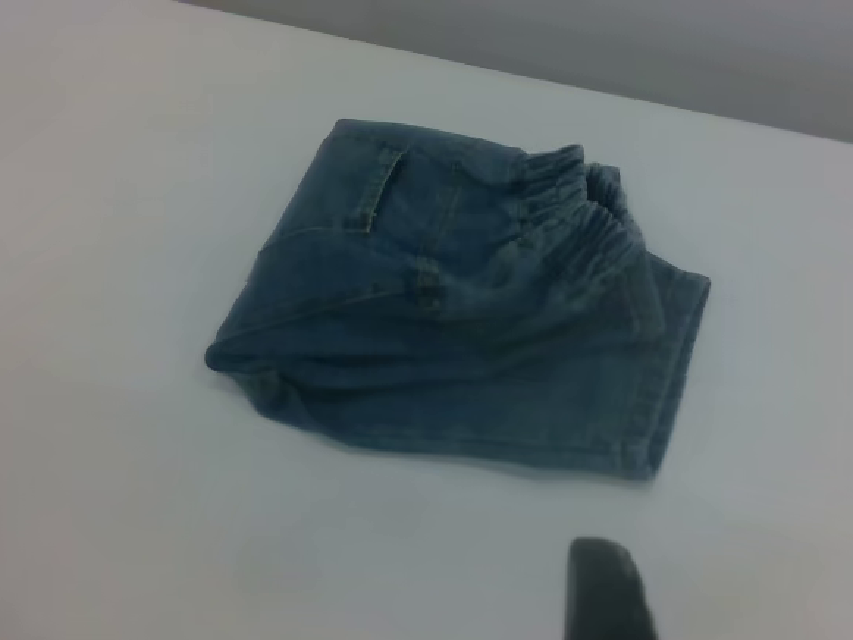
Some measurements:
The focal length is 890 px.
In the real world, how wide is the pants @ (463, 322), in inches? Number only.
11.3
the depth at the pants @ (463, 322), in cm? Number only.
51.6
